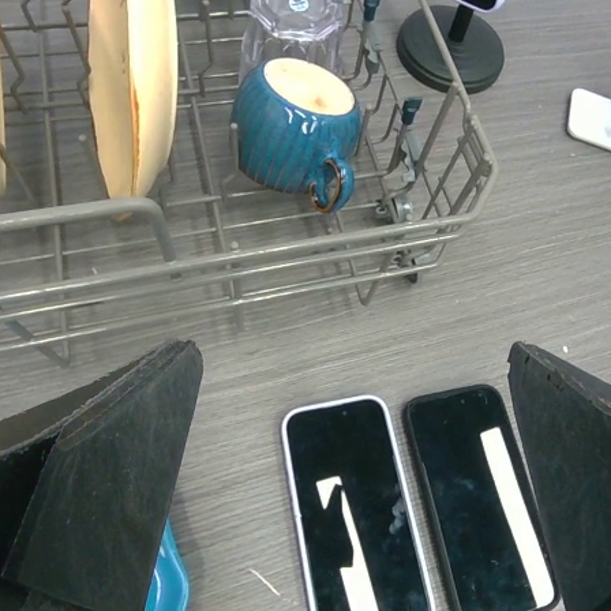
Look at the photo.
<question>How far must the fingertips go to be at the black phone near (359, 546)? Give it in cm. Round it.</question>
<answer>About 24 cm</answer>
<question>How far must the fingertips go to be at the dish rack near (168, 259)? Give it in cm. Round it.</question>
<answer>About 12 cm</answer>
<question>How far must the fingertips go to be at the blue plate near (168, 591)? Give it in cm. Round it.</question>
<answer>About 25 cm</answer>
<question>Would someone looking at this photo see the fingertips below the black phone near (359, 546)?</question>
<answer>No</answer>
